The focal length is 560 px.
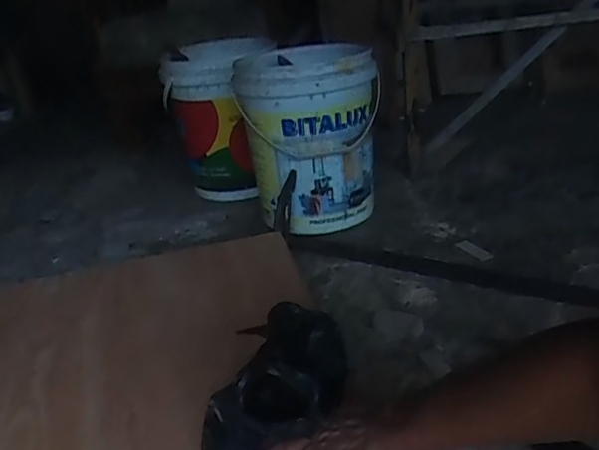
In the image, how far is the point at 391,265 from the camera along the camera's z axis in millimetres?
1042

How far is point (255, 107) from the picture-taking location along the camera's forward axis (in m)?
1.083

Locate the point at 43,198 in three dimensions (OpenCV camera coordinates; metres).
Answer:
(-0.754, -0.078, 1.640)

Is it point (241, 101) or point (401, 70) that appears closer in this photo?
point (241, 101)

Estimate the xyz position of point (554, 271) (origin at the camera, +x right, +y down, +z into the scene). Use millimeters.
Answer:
(460, 83, 1005)

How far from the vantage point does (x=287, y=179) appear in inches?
44.94

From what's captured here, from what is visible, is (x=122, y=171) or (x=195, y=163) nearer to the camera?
(x=195, y=163)

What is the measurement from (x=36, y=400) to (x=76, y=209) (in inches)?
34.80

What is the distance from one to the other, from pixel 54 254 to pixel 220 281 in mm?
525

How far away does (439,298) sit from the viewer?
94.5 cm

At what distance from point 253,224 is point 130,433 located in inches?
27.12

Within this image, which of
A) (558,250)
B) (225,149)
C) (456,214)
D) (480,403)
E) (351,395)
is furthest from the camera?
(225,149)

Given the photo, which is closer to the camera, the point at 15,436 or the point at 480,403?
the point at 480,403

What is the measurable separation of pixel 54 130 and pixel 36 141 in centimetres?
7.6

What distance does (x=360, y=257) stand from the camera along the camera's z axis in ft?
3.531

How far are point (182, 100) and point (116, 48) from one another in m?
0.519

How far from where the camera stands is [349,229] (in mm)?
1190

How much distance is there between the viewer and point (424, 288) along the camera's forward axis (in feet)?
3.219

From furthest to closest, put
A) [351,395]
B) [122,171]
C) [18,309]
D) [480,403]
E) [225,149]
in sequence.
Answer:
1. [122,171]
2. [225,149]
3. [18,309]
4. [351,395]
5. [480,403]

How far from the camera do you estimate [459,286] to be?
95.8 cm

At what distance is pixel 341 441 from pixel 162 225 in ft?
3.030

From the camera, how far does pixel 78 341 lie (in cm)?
84.3

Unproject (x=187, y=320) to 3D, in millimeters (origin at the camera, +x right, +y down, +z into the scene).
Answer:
(-173, 147, 863)
